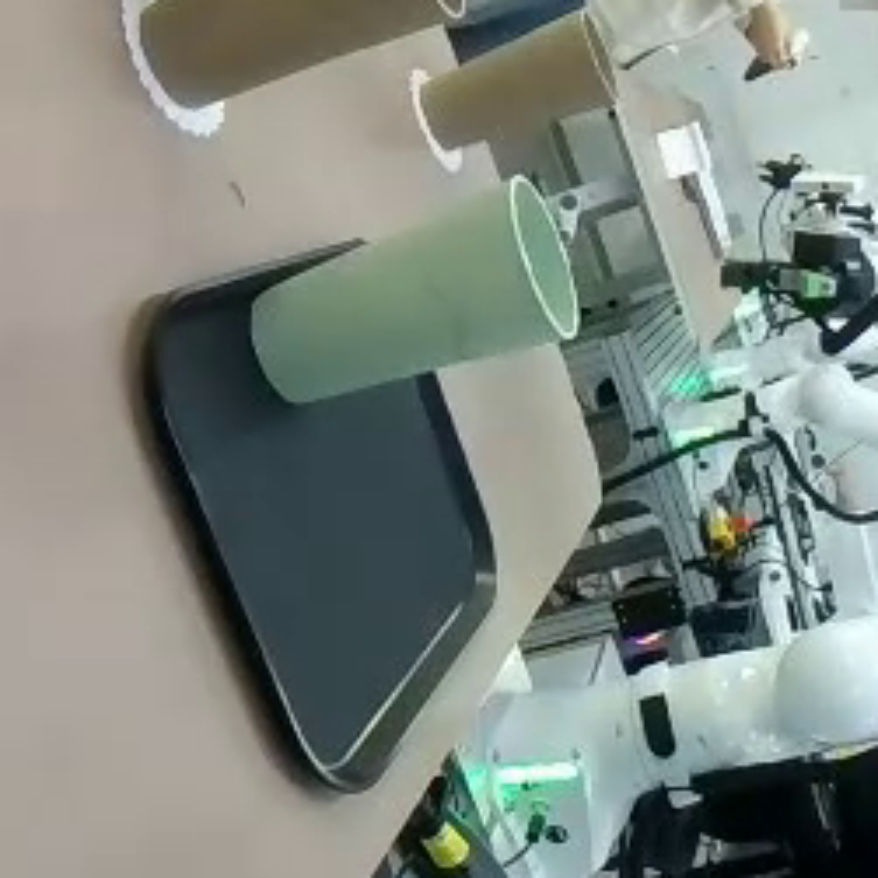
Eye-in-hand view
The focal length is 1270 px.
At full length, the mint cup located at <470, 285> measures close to 6.8 inches.
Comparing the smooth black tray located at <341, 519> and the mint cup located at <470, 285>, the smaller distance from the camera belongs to the mint cup.
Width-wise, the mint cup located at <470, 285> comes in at 2.8 inches.
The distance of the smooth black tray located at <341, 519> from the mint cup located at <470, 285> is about 6.5 inches.
